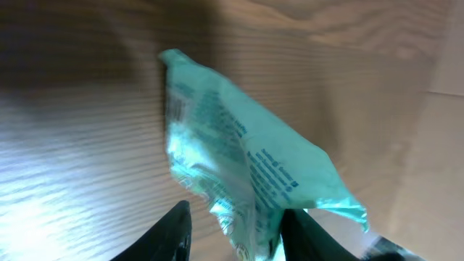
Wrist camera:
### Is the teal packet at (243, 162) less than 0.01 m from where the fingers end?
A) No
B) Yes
A) No

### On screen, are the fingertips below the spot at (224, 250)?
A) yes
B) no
B) no

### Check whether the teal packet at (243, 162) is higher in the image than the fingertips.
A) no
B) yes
B) yes

